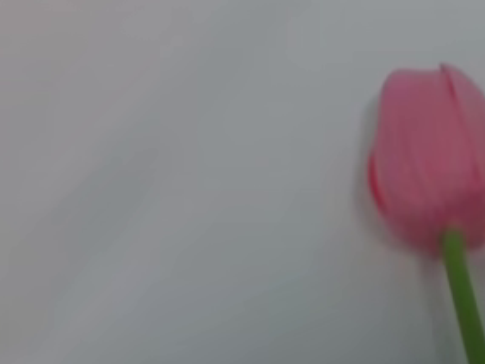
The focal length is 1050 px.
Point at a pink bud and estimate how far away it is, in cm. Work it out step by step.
Pixel: (439, 155)
Endpoints: (416, 69), (451, 227)
Span in the image = sqrt((451 - 416)^2 + (227 - 69)^2) = 162 px
Real span ≈ 4.0 cm
Distance = focal length * real span / span in the image = 1050 * 4.0 / 162 = 25.9 cm
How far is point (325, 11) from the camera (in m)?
0.294
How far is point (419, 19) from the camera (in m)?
0.291
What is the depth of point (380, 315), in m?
0.257
